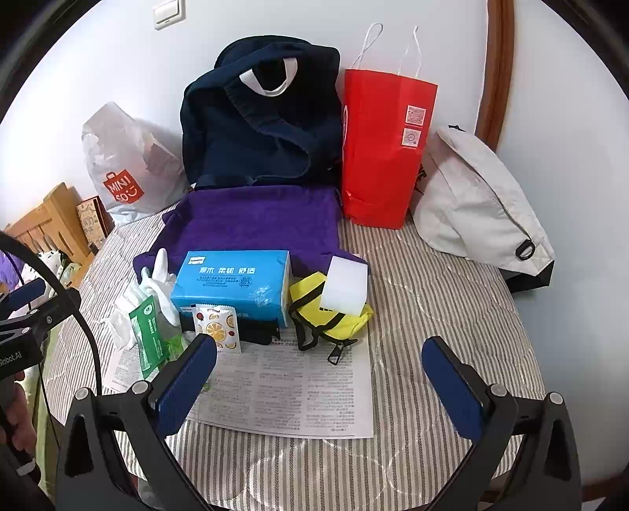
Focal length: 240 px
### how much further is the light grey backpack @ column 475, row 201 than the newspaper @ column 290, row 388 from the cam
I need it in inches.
1.6 in

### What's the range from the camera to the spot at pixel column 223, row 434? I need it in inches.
8.2 in

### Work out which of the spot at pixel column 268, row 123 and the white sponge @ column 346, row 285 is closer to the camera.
the white sponge @ column 346, row 285

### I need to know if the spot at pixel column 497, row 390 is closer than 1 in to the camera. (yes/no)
no

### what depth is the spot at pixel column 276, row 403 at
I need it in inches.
9.3 in

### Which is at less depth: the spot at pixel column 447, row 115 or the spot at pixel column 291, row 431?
the spot at pixel column 291, row 431

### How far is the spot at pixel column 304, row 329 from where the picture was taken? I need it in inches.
11.8 in

